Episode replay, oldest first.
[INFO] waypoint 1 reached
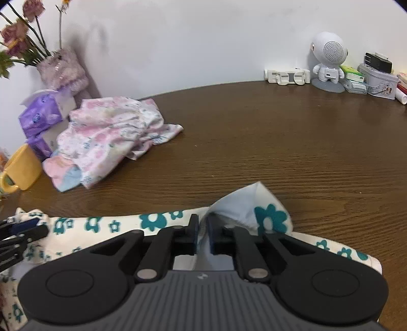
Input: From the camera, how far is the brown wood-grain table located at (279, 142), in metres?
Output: 0.233 metres
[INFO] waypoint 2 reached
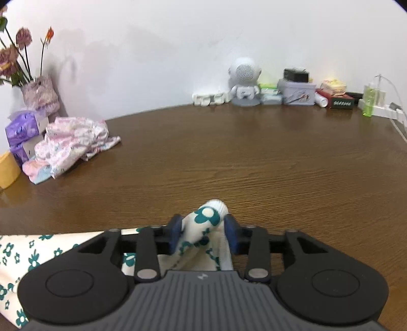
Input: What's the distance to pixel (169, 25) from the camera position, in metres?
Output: 0.413 metres
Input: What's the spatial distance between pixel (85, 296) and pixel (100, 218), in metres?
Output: 0.206 metres
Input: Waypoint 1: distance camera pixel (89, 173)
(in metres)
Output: 0.227 metres
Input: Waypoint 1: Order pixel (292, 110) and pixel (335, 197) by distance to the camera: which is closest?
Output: pixel (335, 197)
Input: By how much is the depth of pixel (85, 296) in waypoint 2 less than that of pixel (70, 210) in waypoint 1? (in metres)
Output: 0.189 metres
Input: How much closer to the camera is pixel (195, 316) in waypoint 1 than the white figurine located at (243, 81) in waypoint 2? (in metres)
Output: 0.418 metres
